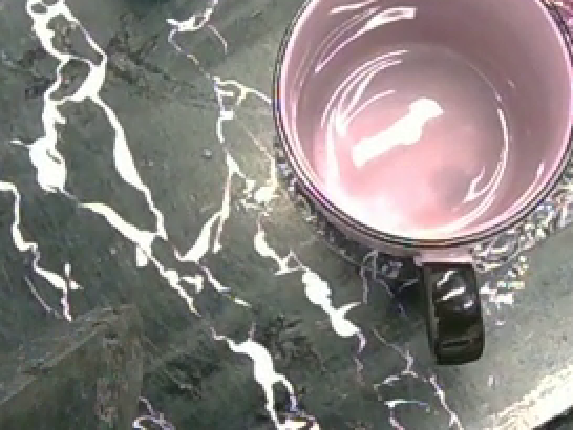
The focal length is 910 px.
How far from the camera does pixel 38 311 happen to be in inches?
13.77

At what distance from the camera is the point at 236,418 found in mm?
339

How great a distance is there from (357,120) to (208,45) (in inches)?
2.53

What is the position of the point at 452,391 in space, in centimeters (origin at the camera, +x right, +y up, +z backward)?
(6.2, -6.6, -33.3)

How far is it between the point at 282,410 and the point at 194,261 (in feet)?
0.211

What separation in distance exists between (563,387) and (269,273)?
11.8cm

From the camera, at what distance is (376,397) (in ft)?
1.099

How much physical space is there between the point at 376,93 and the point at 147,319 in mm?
120

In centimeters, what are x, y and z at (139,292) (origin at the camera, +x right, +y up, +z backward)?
(-5.3, -2.9, -34.7)

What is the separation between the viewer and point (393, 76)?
0.343m

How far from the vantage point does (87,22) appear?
1.184ft

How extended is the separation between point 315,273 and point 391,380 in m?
0.049

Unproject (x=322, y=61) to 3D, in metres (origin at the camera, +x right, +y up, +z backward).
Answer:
(0.012, 0.048, -0.285)

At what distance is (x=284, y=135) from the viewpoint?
0.846 ft

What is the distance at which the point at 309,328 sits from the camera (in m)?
0.340

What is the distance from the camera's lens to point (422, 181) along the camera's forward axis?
338 mm

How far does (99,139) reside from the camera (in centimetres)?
35.5

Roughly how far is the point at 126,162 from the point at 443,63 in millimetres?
124
